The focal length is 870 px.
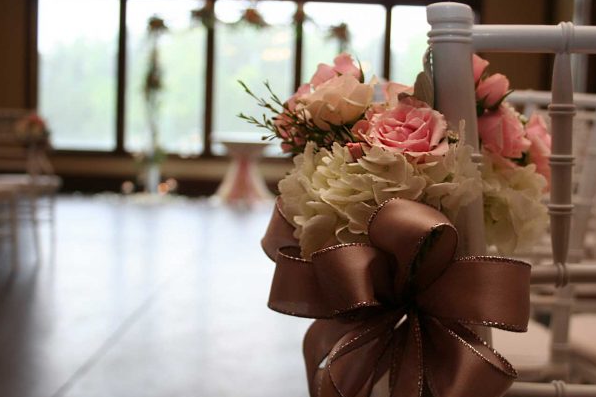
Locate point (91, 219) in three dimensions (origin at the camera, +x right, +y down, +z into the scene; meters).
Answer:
(-1.78, 0.18, 7.54)

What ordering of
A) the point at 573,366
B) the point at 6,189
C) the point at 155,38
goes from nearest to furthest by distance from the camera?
the point at 573,366 < the point at 6,189 < the point at 155,38

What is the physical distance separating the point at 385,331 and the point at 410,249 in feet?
0.34

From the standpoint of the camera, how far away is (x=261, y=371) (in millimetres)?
2784

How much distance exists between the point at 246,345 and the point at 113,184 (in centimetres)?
814

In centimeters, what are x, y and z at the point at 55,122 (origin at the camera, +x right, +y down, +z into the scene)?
(-316, -99, 1139)

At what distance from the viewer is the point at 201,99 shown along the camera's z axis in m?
11.2

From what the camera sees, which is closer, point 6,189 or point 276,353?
point 276,353

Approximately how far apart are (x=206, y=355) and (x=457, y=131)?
7.34 feet

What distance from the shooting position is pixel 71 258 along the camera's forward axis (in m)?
5.15

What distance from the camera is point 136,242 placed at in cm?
600

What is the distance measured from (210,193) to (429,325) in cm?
1028

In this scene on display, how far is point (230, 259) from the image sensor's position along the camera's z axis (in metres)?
5.30

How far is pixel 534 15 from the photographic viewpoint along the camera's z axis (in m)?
10.7

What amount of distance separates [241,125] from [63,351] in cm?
867

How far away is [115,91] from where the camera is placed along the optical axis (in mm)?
11195

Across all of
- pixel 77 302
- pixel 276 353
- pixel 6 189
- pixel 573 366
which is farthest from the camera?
pixel 6 189

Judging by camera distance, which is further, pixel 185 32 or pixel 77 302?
pixel 185 32

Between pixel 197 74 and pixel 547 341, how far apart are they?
979 centimetres

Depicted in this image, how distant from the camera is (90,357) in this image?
2.88 metres

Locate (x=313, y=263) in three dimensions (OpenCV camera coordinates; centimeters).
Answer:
(1, 6, 78)

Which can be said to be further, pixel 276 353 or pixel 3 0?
pixel 3 0

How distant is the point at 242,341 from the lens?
3217mm
